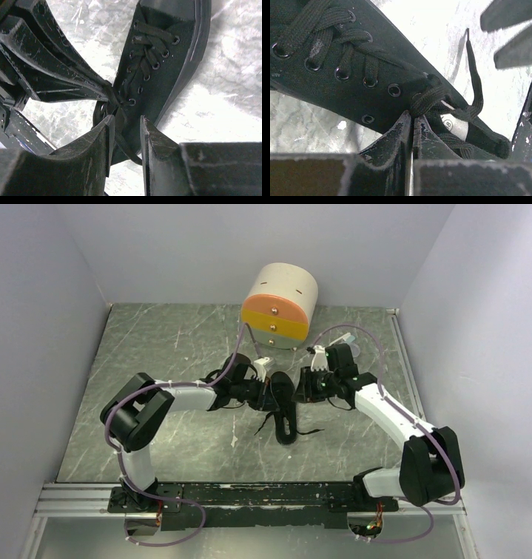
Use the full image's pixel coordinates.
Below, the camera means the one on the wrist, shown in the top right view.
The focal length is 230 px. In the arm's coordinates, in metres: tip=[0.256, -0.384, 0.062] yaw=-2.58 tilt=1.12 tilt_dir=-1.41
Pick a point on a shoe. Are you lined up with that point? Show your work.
Shoe: pixel (333, 62)
Spot straight below the gripper: (375, 113)
Offset right in the picture ~ -0.052 m
Offset up in the picture ~ 0.030 m
Picture right, in the arm's axes = (cos(yaw), sin(yaw)) = (cos(-2.58), sin(-2.58)) = (-0.846, -0.533)
Picture up, in the arm's axes = (-sin(yaw), cos(yaw)) = (0.533, -0.846)
Move = offset right * picture right + offset up * picture up = -0.052 * (-0.846, -0.533) + 0.030 * (0.533, -0.846) = (0.060, 0.002) m
Target = tip + move = (0.256, -0.384) + (0.060, 0.002) = (0.316, -0.382) m
Length of the move = sqrt(0.060**2 + 0.002**2) = 0.060 m
Lined up (within 0.02 m)? 0.060 >= 0.02, so no
